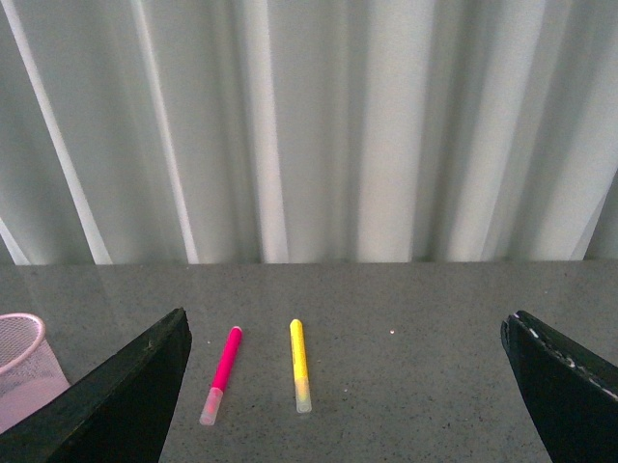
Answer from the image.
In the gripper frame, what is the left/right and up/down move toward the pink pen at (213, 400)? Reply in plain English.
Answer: You'd move 4.4 inches to the left and 11.3 inches down.
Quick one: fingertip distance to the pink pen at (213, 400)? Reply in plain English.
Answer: It's 14.2 inches.
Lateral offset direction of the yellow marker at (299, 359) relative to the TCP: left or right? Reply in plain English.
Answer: From what I can see, left.
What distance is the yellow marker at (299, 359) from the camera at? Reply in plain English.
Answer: About 17.9 inches.
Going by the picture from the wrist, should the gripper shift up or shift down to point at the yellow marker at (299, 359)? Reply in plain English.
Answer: Needs to go down.
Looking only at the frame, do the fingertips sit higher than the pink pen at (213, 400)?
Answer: Yes.
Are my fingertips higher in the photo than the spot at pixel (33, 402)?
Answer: Yes.
